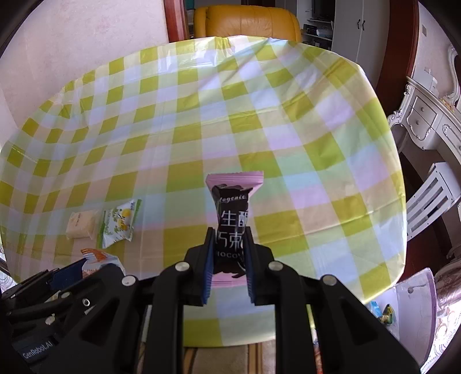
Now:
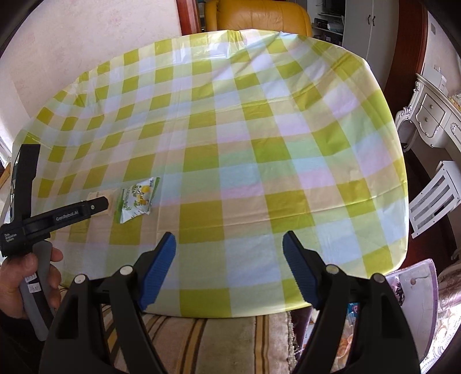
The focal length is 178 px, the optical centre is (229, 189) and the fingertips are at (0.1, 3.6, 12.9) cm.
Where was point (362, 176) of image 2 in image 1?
[357, 190]
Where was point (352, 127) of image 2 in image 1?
[346, 138]
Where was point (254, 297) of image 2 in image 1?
[246, 326]
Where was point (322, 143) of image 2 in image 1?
[315, 156]
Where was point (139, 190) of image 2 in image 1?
[119, 214]
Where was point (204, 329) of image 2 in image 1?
[194, 359]
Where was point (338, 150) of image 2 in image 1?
[332, 163]
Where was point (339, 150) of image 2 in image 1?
[333, 164]
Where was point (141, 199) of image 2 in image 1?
[122, 224]
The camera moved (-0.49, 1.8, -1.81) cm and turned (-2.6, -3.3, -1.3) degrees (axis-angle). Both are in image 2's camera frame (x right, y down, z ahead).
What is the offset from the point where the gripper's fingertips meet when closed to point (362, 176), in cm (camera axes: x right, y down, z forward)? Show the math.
Match in image 1: (357, 190)
Lens distortion: too large to triangulate
Estimated depth ≈ 22.2 cm
Right of the camera ≈ 20.8 cm
Down from the camera ≈ -2.1 cm
Offset = (right, down, depth) - fingertips = (20.8, -2.1, 22.2) - (0.1, 3.6, 12.9) = (20.7, -5.7, 9.3) cm
Between the fingers? no
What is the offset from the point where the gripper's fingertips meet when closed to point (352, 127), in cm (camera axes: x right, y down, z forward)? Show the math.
Match in image 1: (346, 138)
Lens distortion: too large to triangulate
Estimated depth ≈ 23.1 cm
Right of the camera ≈ 20.4 cm
Down from the camera ≈ -10.3 cm
Offset = (right, down, depth) - fingertips = (20.4, -10.3, 23.1) - (0.1, 3.6, 12.9) = (20.3, -13.9, 10.2) cm
Between the fingers? no
